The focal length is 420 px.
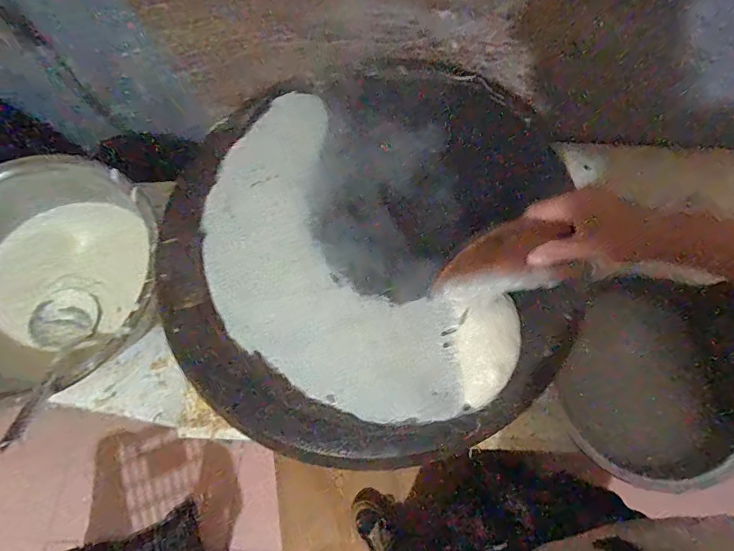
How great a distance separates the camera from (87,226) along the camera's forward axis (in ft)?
2.893

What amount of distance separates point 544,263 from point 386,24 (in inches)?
19.08

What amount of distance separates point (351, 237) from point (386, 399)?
0.201 meters

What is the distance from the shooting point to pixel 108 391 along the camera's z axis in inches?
32.08

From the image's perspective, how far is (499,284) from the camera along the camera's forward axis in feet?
1.522

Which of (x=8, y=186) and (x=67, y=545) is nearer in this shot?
(x=8, y=186)

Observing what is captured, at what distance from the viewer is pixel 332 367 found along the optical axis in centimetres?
49.4

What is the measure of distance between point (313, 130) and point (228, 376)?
13.32 inches

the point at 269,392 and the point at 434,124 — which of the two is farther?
the point at 434,124

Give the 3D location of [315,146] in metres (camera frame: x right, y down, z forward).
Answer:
(-0.068, -0.176, 0.583)

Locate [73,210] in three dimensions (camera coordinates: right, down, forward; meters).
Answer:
(-0.567, -0.127, 0.891)

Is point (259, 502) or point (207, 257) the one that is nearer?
point (207, 257)

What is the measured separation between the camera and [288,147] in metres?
0.584

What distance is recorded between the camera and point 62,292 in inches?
32.59

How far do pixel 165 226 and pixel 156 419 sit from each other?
39.9cm

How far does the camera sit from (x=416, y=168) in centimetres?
53.9

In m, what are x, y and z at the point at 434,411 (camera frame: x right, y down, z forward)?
(0.078, 0.153, 0.467)

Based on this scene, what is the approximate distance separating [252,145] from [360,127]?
147 mm

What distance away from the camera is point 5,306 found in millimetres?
800

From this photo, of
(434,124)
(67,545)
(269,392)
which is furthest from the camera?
(67,545)

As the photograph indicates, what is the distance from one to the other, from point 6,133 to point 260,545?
45.35 inches

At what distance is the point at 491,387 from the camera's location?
45.6cm

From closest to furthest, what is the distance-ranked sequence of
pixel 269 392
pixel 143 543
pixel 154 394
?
pixel 269 392
pixel 154 394
pixel 143 543
